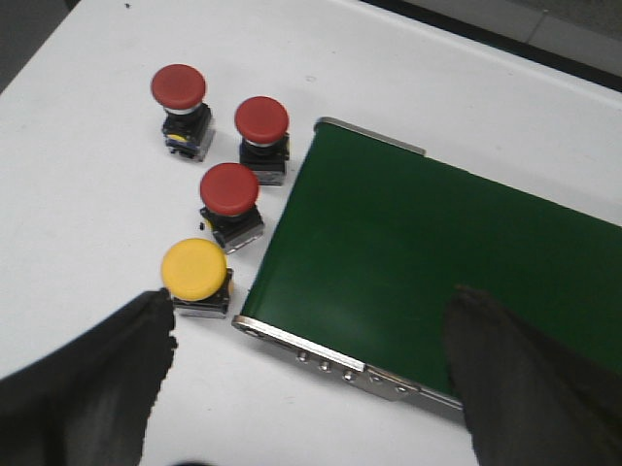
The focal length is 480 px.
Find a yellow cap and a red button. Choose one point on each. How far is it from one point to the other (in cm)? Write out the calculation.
Yellow cap: at (192, 269), depth ≈ 28.0 cm
Red button: at (229, 186), depth ≈ 30.5 cm
Gap in the image plane ≈ 5.3 cm
Depth gap = 30.5 - 28.0 = 2.5 cm
Distance = √(gap in the image plane² + depth gap²) = √(5.3² + 2.5²) = 5.9 cm
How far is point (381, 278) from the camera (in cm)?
29.5
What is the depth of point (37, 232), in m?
0.359
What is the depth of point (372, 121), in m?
0.428
